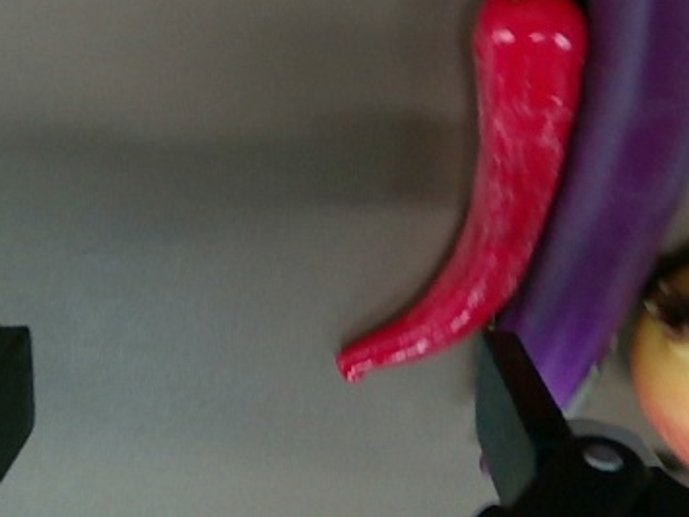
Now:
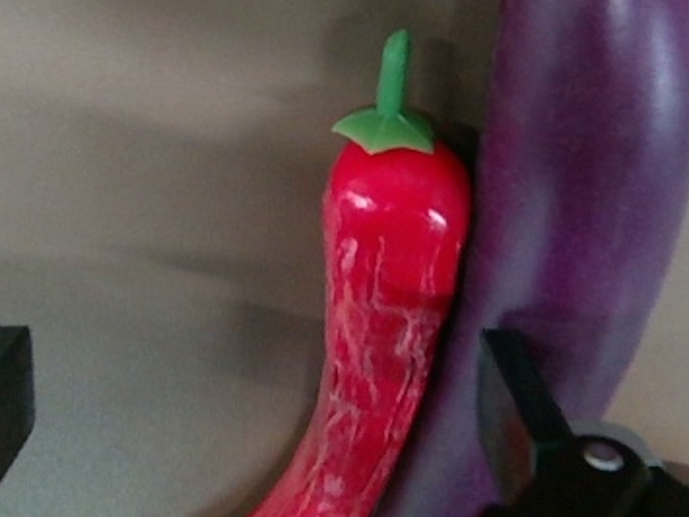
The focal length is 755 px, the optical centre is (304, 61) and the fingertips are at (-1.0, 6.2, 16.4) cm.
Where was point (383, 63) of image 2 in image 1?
out of view
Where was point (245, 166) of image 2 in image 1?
[406, 25]
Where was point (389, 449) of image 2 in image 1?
[536, 221]
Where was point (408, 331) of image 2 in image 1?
[549, 126]
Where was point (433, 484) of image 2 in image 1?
[573, 241]
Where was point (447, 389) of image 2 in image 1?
[578, 168]
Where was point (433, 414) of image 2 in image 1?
[568, 190]
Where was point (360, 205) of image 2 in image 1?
[507, 37]
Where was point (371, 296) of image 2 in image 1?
[521, 103]
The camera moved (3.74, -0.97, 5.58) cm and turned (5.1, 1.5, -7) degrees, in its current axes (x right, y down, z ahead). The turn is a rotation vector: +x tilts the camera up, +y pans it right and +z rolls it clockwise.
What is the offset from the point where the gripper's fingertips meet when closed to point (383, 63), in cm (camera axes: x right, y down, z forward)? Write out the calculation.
Same point in image 1: out of view, so can't triangulate
Estimated depth ≈ 14.9 cm
Right of the camera = (x - centre x) * depth / focal length = (383 - 304) * 14.9 / 755 = 1.6 cm
Down from the camera = (y - centre y) * depth / focal length = (63 - 61) * 14.9 / 755 = 0.0 cm
From the fingertips = (right, down, depth) - fingertips = (1.6, 0.0, 14.9) - (-1.0, 6.2, 16.4) = (2.6, -6.2, -1.5) cm
Between the fingers? no
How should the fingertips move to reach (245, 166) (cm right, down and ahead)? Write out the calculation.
Same point in image 1: (406, 25)
Lens distortion: small
Without the rotation = (406, 25) rotated by (-5.1, -1.5, 7) degrees = (386, 104)
Shift in x = 386 - 245 = 141 px
Pixels from centre = 386 - 304 = 82 px
Depth = (focal length * move right - pixels from centre * move ahead) / shift = (755 * 3.74 - 82 * 5.58) / 141 = (2823.7 - 457.56) / 141 = 2366.14 / 141 = 16.8 cm
Right of the camera = (x - centre x) * depth / focal length = (245 - 304) * 16.8 / 755 = -1.3 cm
Down from the camera = (y - centre y) * depth / focal length = (166 - 61) * 16.8 / 755 = 2.3 cm
From the fingertips = (right, down, depth) - fingertips = (-1.3, 2.3, 16.8) - (-1.0, 6.2, 16.4) = (-0.3, -3.9, 0.4) cm
Between the fingers? no
